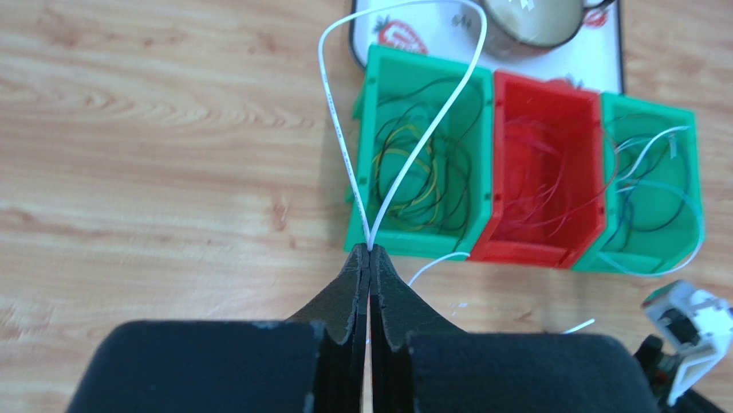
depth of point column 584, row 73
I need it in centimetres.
approximately 47 centimetres

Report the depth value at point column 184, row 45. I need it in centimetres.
approximately 37 centimetres

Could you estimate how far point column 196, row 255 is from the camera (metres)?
approximately 0.34 metres

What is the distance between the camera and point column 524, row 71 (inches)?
approximately 18 inches

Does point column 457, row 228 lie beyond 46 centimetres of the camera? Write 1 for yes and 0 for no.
0

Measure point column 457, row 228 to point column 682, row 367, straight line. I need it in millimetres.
approximately 194 millimetres

